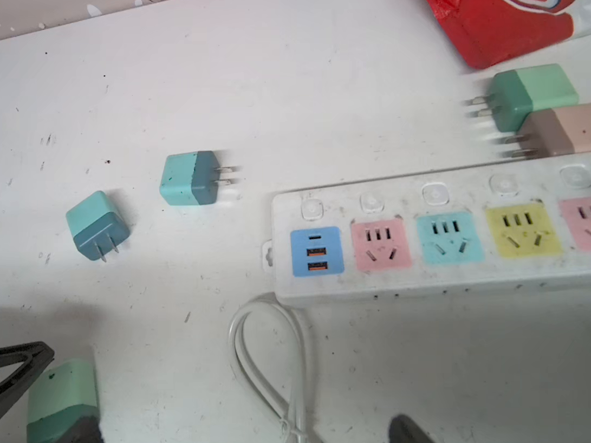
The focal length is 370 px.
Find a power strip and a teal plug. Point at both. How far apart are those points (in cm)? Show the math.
Power strip: pixel (456, 237), depth ~ 23.4 cm
Teal plug: pixel (96, 226), depth ~ 31.4 cm
Offset in the image plane ~ 26.3 cm
Depth offset = 31.4 - 23.4 = 8.0 cm
Straight-line distance = sqrt(offset in the image plane**2 + depth offset**2) = sqrt(26.3**2 + 8.0**2) = 27.5 cm
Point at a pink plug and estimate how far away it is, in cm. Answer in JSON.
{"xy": [569, 130], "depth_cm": 25.2}
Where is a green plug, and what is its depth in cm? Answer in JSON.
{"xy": [530, 93], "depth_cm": 27.2}
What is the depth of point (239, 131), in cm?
36.2
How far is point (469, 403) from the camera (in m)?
0.218
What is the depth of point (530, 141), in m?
0.269
